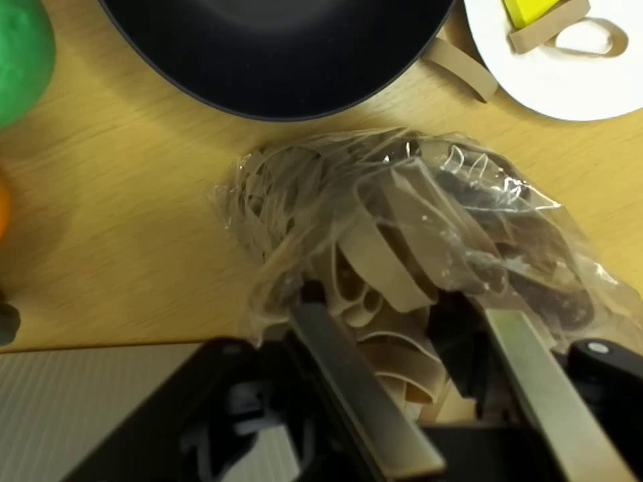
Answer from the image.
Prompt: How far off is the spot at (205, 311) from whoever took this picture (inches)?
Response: It's about 13.3 in away.

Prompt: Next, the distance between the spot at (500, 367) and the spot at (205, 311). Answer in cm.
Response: It comes to 25.3 cm.

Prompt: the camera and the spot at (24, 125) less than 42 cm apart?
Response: Yes.

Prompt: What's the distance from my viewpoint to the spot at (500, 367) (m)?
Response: About 0.119 m from the camera.

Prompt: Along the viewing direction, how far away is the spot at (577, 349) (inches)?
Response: I'd estimate 5.0 in.

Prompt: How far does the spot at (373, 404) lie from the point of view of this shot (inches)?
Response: Looks like 3.5 in.

